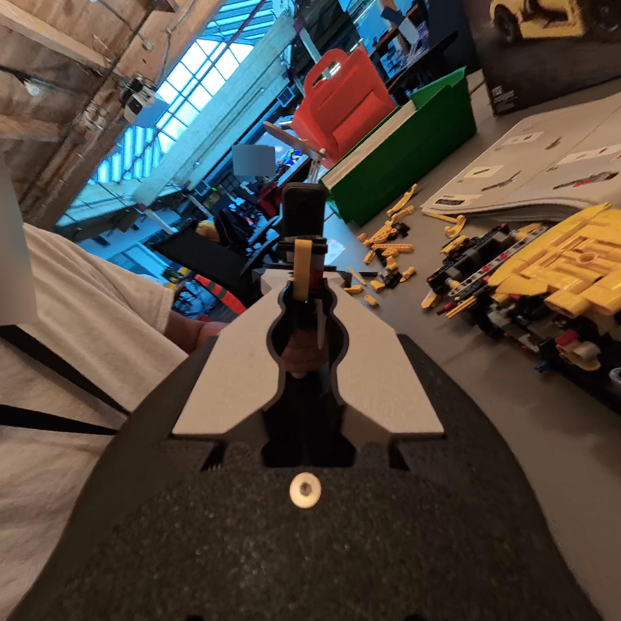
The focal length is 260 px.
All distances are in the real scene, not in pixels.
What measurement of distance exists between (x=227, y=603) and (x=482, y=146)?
22.77 inches

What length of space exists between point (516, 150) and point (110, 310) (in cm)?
56.2

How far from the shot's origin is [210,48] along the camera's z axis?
4.92 meters

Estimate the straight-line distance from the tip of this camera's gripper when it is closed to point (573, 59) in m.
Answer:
0.48

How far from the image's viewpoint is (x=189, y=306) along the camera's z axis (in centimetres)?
489.9

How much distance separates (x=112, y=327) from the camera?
1.023ft

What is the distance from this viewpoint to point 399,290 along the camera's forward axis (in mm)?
322

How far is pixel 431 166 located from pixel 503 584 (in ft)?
1.93

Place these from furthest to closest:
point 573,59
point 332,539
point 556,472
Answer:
point 573,59 → point 556,472 → point 332,539

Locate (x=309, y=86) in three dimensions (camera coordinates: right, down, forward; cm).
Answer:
(-0.4, -75.3, 87.7)

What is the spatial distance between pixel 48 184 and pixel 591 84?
6.22m

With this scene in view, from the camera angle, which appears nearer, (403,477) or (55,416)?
(403,477)

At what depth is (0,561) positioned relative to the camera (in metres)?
0.17

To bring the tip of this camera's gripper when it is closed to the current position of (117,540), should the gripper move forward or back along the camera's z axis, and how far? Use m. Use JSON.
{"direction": "back", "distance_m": 0.109}

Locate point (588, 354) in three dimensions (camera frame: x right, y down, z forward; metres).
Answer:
(0.131, 0.021, 0.122)

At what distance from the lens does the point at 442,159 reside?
49.1 centimetres

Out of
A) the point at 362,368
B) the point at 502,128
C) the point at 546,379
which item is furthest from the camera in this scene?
the point at 502,128

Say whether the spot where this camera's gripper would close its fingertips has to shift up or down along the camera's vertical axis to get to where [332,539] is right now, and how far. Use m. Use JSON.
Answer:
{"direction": "down", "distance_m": 0.053}

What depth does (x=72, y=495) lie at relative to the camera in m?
0.21

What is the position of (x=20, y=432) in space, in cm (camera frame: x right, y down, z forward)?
(-23.5, 9.9, 21.2)

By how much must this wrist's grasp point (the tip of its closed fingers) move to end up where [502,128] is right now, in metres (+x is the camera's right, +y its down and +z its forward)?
(0.311, -0.278, 0.268)

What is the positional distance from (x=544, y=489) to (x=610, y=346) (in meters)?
0.08

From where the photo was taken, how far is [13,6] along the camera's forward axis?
2465mm

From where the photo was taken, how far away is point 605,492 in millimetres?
120

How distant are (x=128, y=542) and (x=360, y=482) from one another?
4.1 centimetres

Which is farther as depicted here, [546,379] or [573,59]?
[573,59]

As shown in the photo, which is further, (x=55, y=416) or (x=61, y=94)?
(x=61, y=94)
